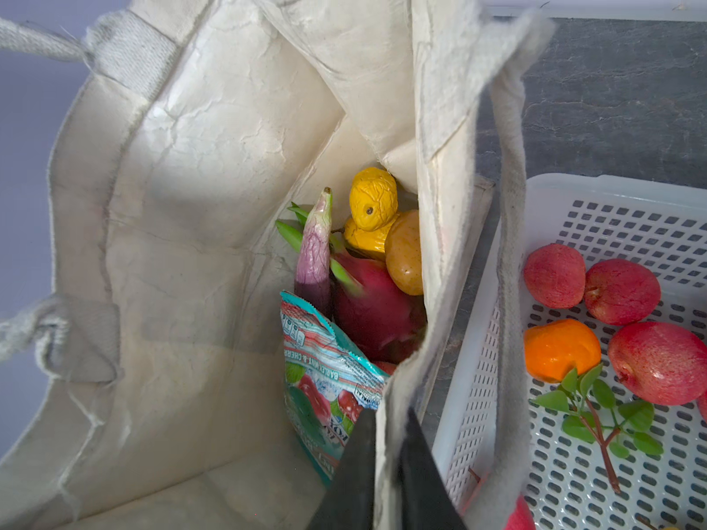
- Quick one: depth of the point at (642, 314)?
- That's 22.4 cm.
- How far is the point at (552, 233) from where the picture was taken?
- Maybe 26.2 cm.
- how far away is the point at (706, 325) from the camera in this shot
- The point at (706, 325) sits about 23.3 cm away.
- Tell me if the point at (214, 131) is farther away than the point at (135, 69). Write 1 for yes and 0 for no.
- 1
- What is the depth value of the point at (649, 111)?
- The depth is 29.7 cm.
